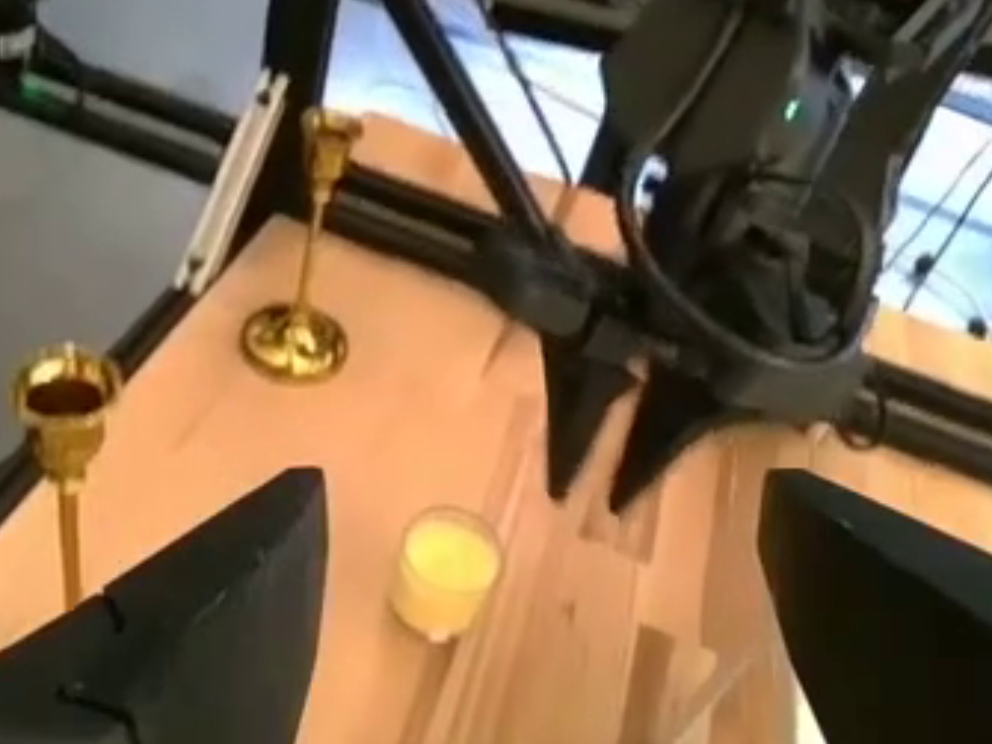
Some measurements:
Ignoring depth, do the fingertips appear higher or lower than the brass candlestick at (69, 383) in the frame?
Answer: The fingertips are lower in the frame.
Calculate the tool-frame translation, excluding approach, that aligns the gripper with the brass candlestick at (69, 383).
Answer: Move the gripper 13.5 cm left and 6.1 cm down.
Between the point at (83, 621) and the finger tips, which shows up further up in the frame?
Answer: In the frame, the finger tips appear further up.
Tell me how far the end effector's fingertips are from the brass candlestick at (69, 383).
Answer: Around 23.0 cm, I'd say.
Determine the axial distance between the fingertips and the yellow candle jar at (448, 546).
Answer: Still 31.2 cm.
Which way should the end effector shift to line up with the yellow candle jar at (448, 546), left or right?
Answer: Left, I think.
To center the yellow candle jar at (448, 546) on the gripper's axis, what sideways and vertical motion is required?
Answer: The alignment correction needed for the yellow candle jar at (448, 546) in the gripper's own frame is 2.2 cm left and 20.7 cm down.
